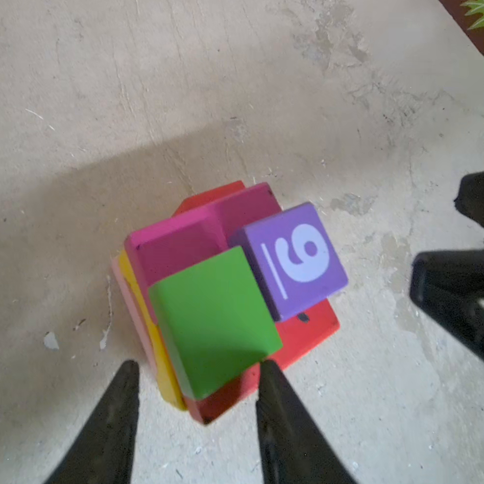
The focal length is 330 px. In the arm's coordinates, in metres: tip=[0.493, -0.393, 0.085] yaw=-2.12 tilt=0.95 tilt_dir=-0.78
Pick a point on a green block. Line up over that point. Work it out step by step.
Green block: pixel (213, 314)
Going straight down, the gripper lands at: (195, 383)
Gap right in the image ≈ 0.002 m
Gap up in the image ≈ 0.016 m
Image right, in the arm's axes = (cos(yaw), sin(yaw)) = (cos(-2.12), sin(-2.12)) = (-0.522, -0.853)
Image up, in the arm's axes = (-sin(yaw), cos(yaw)) = (0.853, -0.522)
Move = gap right * image right + gap up * image up = 0.002 * (-0.522, -0.853) + 0.016 * (0.853, -0.522) = (0.013, -0.010) m
Target = tip + move = (0.493, -0.393) + (0.013, -0.010) = (0.506, -0.403) m
Distance to move = sqrt(0.013^2 + (-0.010)^2) = 0.016 m
Lined up before the move (within 0.02 m)? 0.016 < 0.02, so yes
